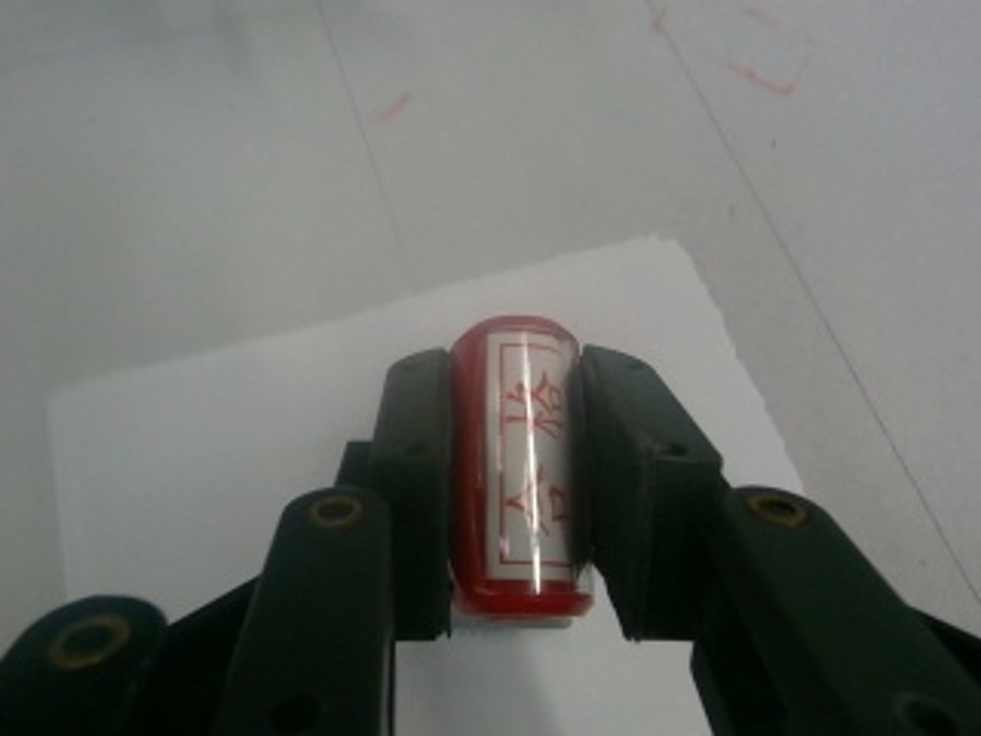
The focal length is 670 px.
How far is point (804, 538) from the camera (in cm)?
6.6
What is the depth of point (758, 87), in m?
0.184
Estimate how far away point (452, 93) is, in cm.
17.7
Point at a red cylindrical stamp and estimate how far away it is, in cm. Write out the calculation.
Location: (516, 498)
Opposite edges: (508, 316), (523, 617)
Apparent size = √((523 - 508)² + (617 - 316)²) = 301 px
Actual size ≈ 4.1 cm
Distance from the camera = focal length × actual size / apparent size = 670 × 4.1 / 301 = 9.1 cm
